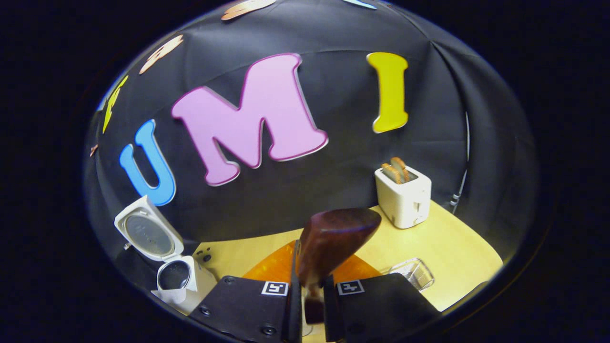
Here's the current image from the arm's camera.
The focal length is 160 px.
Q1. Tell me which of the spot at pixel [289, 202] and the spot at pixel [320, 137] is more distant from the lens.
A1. spot at pixel [289, 202]

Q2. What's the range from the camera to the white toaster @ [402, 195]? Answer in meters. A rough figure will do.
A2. 0.34

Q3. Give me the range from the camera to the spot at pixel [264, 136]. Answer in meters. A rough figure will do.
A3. 0.34

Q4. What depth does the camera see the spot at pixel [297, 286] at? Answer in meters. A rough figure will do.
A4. 0.07

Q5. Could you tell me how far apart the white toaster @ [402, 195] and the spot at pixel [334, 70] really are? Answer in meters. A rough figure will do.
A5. 0.40

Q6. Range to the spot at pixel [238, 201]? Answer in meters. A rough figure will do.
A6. 0.44

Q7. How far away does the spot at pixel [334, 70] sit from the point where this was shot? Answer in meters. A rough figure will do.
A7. 0.29

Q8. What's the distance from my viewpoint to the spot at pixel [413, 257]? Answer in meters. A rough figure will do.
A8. 0.27

